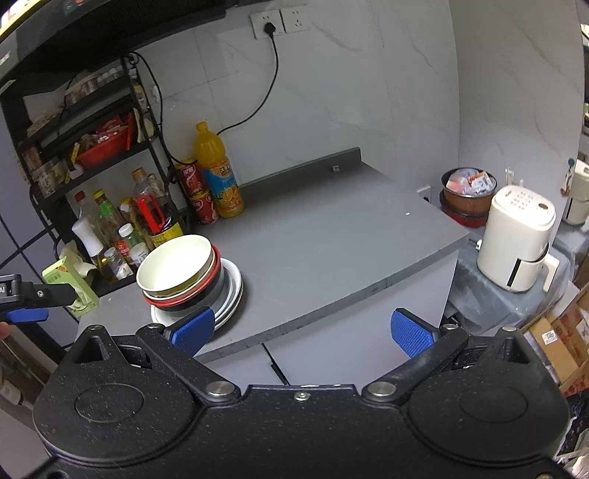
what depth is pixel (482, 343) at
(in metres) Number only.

0.07

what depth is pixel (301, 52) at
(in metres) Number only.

0.62

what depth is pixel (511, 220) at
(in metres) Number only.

0.51

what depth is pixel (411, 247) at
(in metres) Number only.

0.51

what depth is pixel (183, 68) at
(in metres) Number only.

0.55

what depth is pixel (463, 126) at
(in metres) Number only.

0.92

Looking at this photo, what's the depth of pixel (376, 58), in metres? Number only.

0.69

